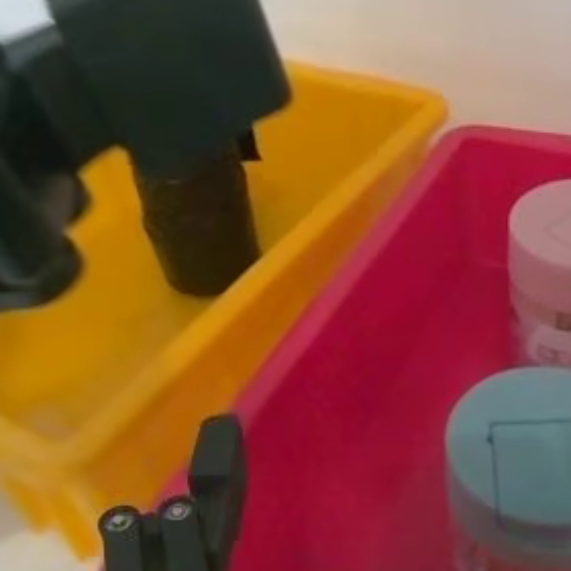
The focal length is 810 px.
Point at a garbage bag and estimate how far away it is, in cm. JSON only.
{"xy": [194, 211], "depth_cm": 34.5}
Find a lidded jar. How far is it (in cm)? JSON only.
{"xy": [545, 457], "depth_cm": 19.2}
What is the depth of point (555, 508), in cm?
18.2
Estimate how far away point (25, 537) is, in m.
0.286
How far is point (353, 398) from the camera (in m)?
0.291
